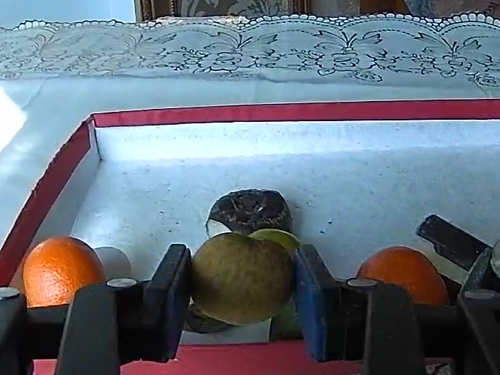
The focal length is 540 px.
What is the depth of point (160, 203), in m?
0.312
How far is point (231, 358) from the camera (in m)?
0.180
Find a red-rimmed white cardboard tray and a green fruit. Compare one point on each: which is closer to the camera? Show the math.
Red-rimmed white cardboard tray: pixel (133, 183), depth ≈ 33.0 cm
Green fruit: pixel (240, 277), depth ≈ 13.9 cm
Comparison: 13.9 < 33.0
Answer: green fruit
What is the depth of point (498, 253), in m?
0.207
